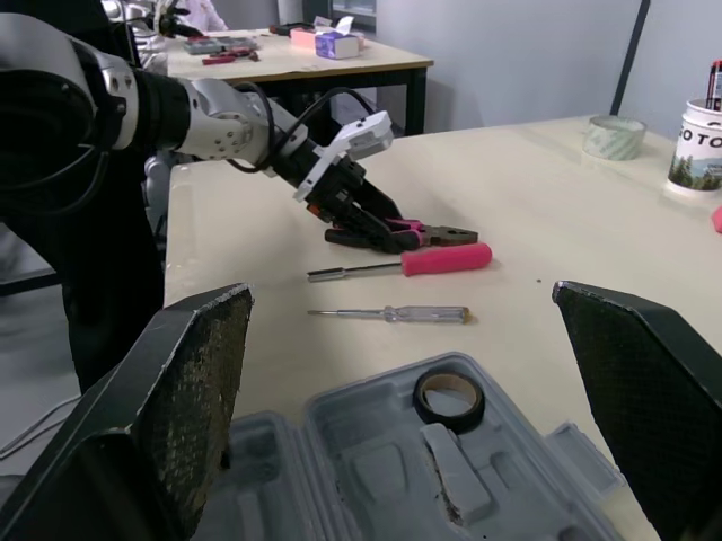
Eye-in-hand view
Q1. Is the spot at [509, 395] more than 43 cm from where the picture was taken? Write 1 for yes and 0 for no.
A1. 0

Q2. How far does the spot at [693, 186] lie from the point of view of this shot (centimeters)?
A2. approx. 54.0 cm

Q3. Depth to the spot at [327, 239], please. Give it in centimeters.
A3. approx. 45.6 cm

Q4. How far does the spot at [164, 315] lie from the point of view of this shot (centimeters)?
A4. approx. 7.3 cm

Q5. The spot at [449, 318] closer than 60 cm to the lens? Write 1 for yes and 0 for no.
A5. 1

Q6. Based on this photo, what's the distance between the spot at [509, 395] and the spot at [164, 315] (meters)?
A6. approx. 0.269 m

